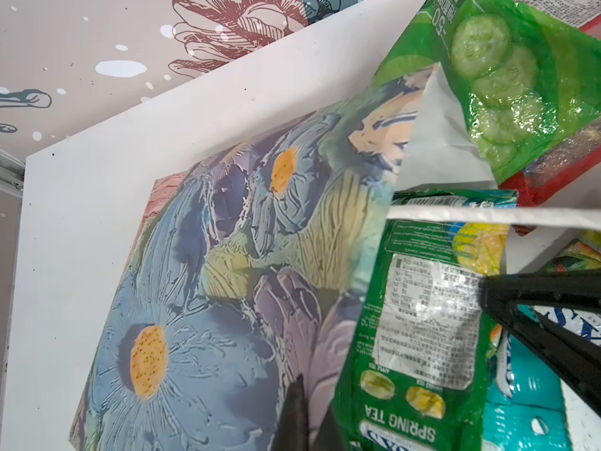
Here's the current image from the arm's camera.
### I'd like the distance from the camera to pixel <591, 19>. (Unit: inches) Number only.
11.2

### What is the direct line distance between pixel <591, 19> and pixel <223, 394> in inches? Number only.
16.8

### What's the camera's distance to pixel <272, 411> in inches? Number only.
4.0

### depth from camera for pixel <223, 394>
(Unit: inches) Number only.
4.6

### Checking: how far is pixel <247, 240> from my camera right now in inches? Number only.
5.5

